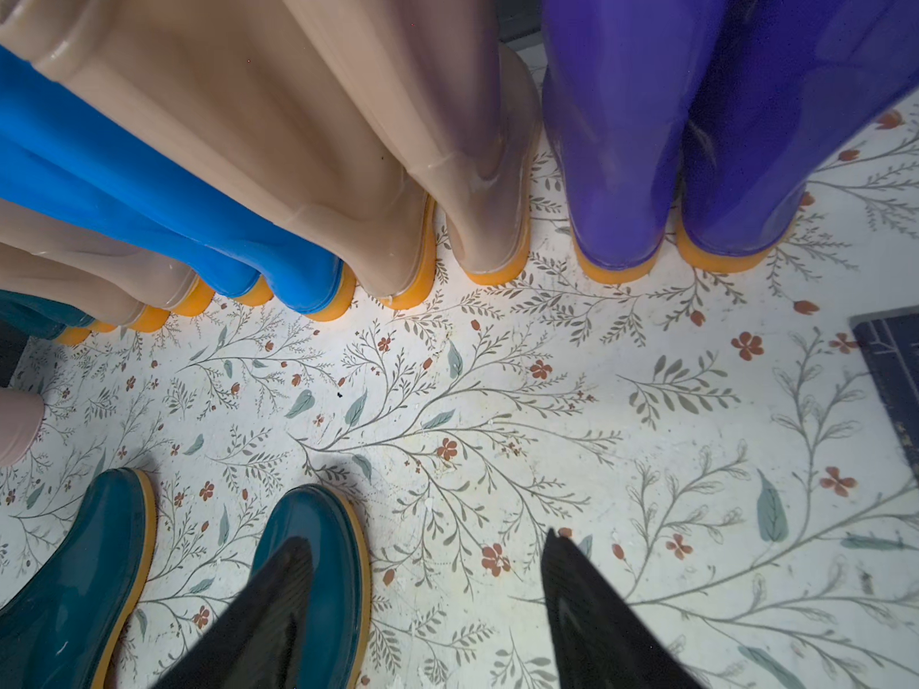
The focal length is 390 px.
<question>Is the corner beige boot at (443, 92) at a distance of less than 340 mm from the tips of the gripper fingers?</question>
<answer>Yes.</answer>
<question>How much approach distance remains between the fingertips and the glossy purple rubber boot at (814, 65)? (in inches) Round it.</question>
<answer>Around 4 in.</answer>
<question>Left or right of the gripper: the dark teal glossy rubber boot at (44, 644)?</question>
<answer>Left.</answer>
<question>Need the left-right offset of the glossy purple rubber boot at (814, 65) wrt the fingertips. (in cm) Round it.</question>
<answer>14 cm right.</answer>
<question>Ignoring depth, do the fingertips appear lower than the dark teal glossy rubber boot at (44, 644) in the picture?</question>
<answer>No.</answer>
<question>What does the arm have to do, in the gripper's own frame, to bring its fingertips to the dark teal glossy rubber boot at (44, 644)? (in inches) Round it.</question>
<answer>12 in left / 10 in down / 4 in forward.</answer>
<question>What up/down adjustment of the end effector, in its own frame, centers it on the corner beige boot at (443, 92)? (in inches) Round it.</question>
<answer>4 in up.</answer>
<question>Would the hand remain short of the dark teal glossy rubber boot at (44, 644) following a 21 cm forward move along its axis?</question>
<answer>No.</answer>
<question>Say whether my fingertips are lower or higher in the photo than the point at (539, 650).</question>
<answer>Higher.</answer>
